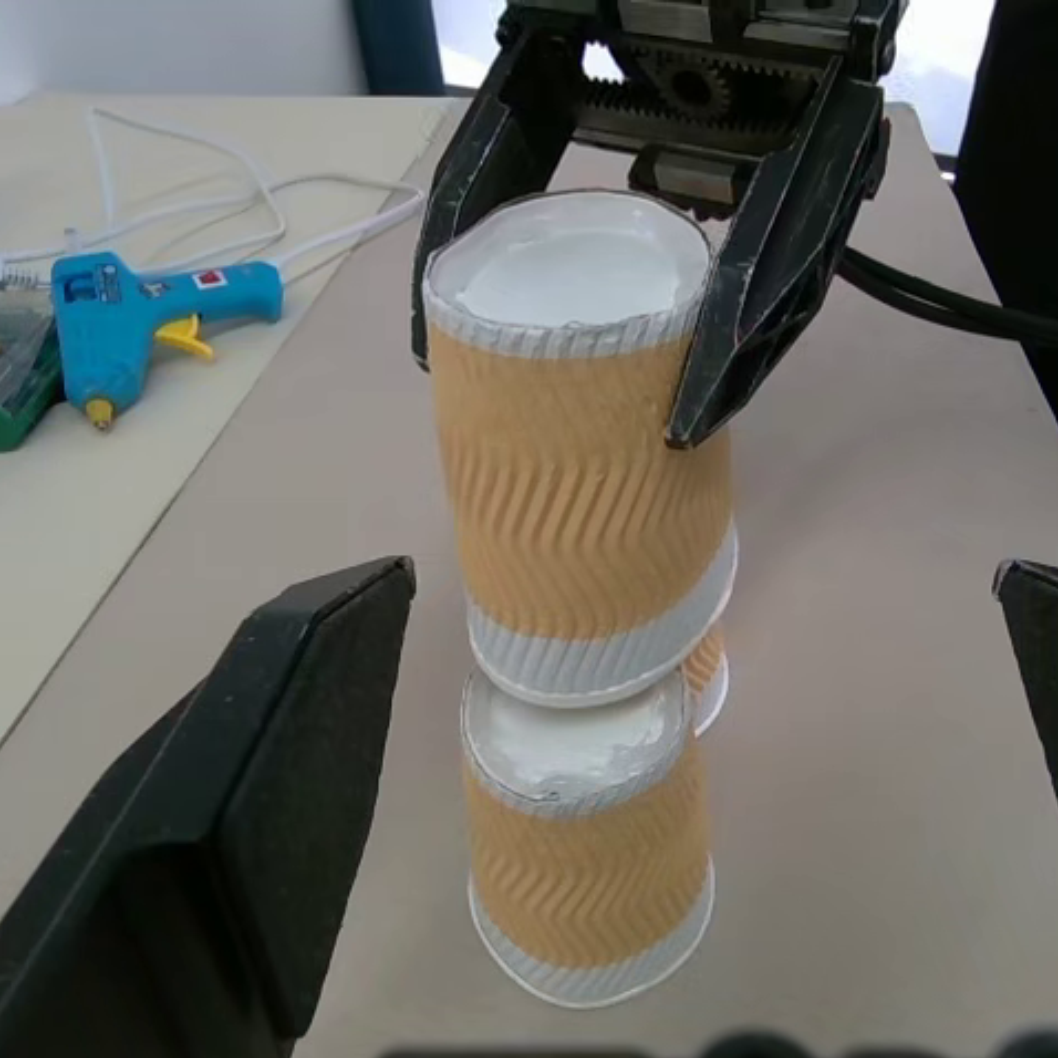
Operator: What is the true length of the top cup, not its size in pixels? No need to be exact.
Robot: ~95 millimetres
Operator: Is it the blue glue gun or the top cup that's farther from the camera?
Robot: the blue glue gun
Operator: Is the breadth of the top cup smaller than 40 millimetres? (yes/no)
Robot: no
